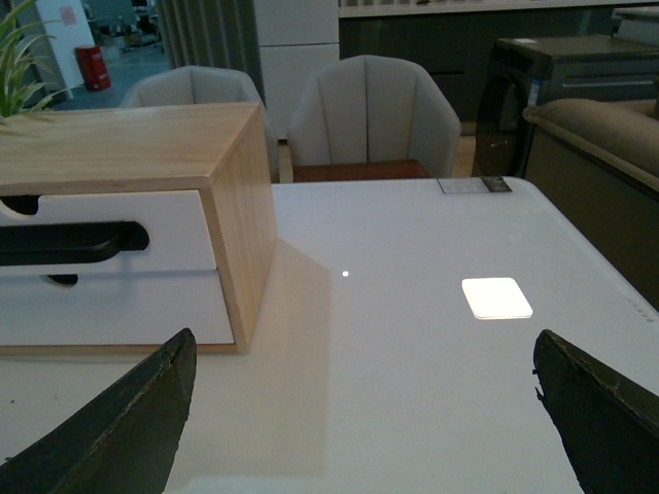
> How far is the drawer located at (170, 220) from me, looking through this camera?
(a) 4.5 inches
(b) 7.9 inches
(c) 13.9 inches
(c) 13.9 inches
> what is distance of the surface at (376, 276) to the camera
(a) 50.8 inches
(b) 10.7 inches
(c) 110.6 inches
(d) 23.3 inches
(d) 23.3 inches
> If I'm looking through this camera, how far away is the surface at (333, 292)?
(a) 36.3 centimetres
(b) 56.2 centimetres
(b) 56.2 centimetres
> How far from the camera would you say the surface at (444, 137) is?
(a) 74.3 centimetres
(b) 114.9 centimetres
(b) 114.9 centimetres
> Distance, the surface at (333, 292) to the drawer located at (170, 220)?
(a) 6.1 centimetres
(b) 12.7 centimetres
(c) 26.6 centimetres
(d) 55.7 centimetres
(c) 26.6 centimetres
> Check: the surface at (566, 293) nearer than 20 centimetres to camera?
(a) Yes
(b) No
(b) No
